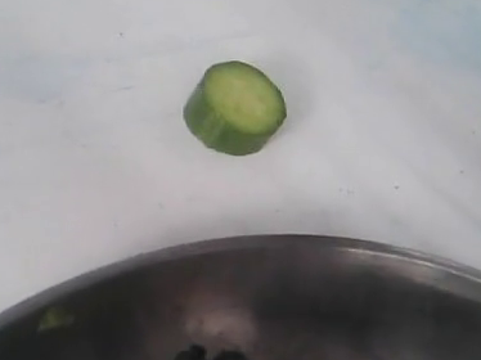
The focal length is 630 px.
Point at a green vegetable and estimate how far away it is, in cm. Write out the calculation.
Location: (234, 111)
Edge pixels: (211, 147), (261, 72)
Size in pixels = sqrt((261 - 211)**2 + (147 - 72)**2) = 90 px
Actual size ~ 2.8 cm
Distance from the camera = focal length * actual size / size in pixels = 630 * 2.8 / 90 = 19.6 cm
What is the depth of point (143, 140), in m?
0.181
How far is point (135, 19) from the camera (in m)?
0.206
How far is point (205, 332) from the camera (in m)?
0.155
